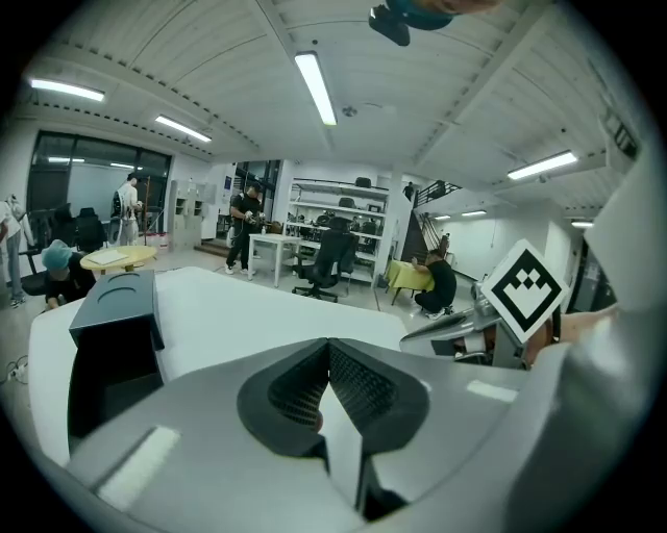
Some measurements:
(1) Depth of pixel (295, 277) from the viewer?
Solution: ~9.8 feet
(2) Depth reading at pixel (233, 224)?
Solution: ~7.6 feet
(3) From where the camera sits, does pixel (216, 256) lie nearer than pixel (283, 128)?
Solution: No
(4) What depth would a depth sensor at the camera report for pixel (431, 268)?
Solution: ~7.0 feet
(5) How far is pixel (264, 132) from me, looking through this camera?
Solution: ~8.6 feet
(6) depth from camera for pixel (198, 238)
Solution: ~12.3 feet
